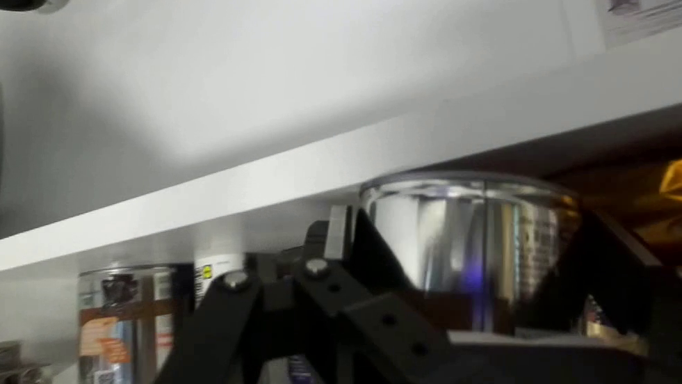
- If I'm looking through this camera, how far away is the surface at (505, 168)? (in inches) Digits only.
= 6.2
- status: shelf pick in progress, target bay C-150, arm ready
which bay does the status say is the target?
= the target bay is C-150.
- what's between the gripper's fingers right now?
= a shiny silver cylindrical container, like a can or tin, is between the fingers.
- In this picture, how far from the camera is the surface at (580, 28)? (in inches) Digits only.
= 14.4
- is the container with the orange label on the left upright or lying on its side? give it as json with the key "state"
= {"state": "upright"}
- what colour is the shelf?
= the shelf is white.
- Does the spot @ (251, 197) fall at a range of less than 5 inches from the camera? Write 1 for yes and 0 for no.
= 0
